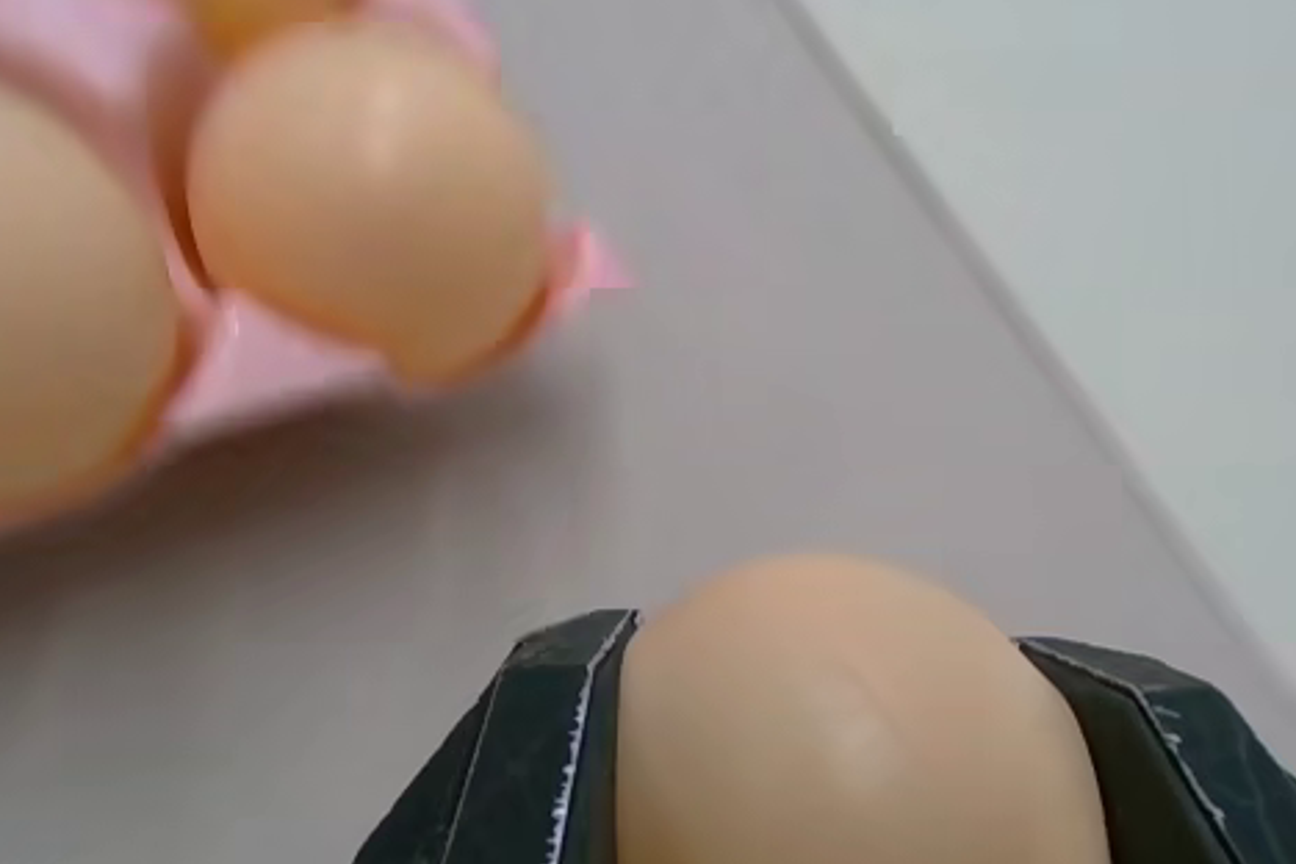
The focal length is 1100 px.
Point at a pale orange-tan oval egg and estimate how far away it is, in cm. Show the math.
Pixel: (31, 333)
Edge pixels: (30, 103), (30, 508)
Span in the image = 508 - 103 = 405 px
Real span ≈ 3.7 cm
Distance from the camera = focal length × real span / span in the image = 1100 × 3.7 / 405 = 10.0 cm
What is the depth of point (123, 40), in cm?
12.0
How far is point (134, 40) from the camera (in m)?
0.121
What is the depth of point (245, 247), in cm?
11.7
